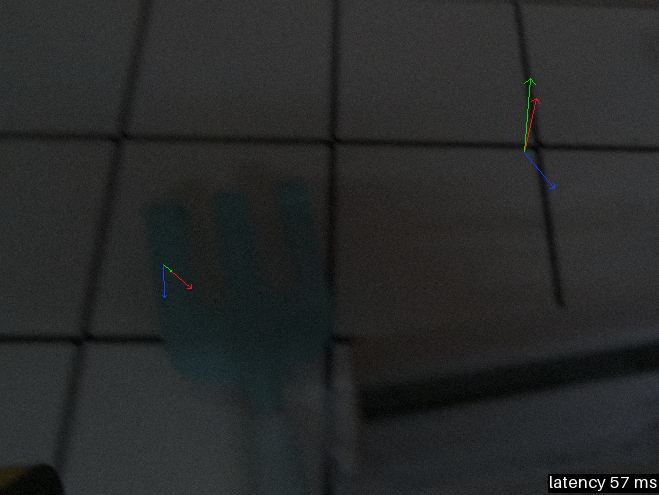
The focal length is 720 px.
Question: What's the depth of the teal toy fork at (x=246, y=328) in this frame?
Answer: 27.7 cm

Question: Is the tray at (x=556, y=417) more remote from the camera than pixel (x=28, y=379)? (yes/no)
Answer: no

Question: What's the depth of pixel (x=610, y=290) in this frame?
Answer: 30.7 cm

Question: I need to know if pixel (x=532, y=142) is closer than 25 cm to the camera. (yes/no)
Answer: no

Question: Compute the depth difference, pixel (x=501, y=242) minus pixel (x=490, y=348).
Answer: 14.2 cm

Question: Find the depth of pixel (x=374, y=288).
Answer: 31.0 cm

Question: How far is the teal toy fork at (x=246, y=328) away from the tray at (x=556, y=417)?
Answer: 12.9 cm

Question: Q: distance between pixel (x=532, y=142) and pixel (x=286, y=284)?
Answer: 14.6 cm

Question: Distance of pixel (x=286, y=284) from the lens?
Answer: 28.5 cm

